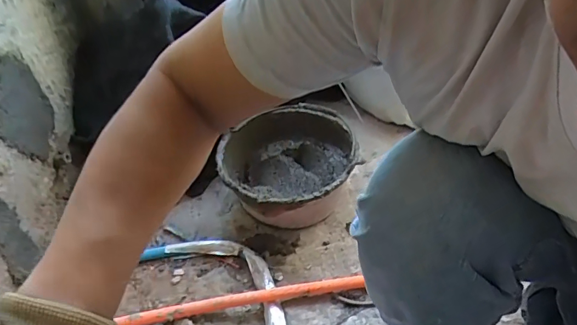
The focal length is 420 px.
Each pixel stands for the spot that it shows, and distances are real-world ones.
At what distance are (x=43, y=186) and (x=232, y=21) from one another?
765 millimetres

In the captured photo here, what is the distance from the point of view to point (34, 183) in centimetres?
84.2

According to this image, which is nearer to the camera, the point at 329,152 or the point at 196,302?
the point at 196,302

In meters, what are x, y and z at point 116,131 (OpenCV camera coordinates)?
(-0.128, -0.023, 0.313)

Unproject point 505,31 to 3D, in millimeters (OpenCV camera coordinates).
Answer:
(109, -66, 211)

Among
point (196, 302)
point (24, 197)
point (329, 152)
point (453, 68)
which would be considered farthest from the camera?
point (329, 152)

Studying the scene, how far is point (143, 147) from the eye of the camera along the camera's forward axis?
0.316 m

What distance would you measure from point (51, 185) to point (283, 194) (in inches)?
19.82

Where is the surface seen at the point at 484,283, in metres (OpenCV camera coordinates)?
(0.138, 0.085, 0.296)

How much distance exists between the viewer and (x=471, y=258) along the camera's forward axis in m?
0.279

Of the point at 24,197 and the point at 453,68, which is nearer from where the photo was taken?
the point at 453,68

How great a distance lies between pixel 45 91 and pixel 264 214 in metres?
0.585

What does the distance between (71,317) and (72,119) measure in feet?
3.106

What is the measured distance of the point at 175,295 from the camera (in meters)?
0.774

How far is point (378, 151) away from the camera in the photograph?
3.420ft

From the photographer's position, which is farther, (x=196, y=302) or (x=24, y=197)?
(x=24, y=197)

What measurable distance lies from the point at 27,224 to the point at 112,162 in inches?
24.48

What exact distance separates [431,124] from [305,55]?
0.100 metres

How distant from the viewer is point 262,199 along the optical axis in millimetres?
758

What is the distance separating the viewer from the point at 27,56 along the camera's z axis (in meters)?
0.905

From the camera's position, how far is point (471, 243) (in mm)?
273

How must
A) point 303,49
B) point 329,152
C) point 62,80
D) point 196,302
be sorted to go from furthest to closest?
point 62,80 > point 329,152 > point 196,302 > point 303,49

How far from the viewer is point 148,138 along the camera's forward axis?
31.7 centimetres
